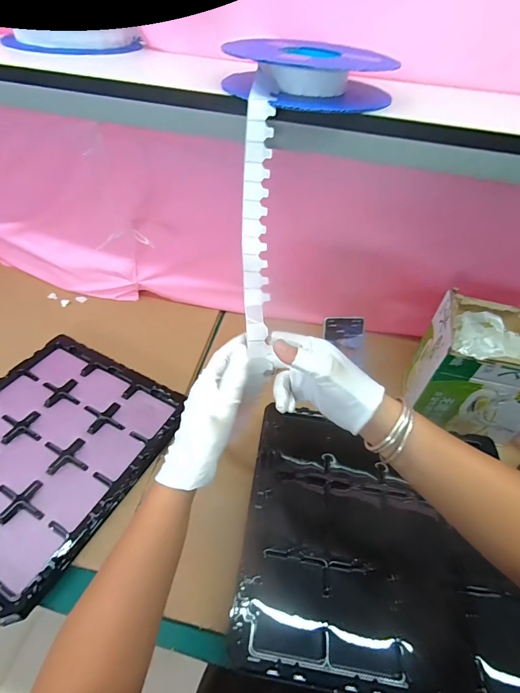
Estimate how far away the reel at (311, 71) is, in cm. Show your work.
Edge pixels: (223, 52), (399, 67)
Real size ≈ 20.6 cm
Size in pixels = sqrt((399 - 223)^2 + (67 - 52)^2) = 177 px
Focal length ≈ 350 px
Depth = focal length * real size / size in pixels = 350 * 20.6 / 177 = 40.7 cm
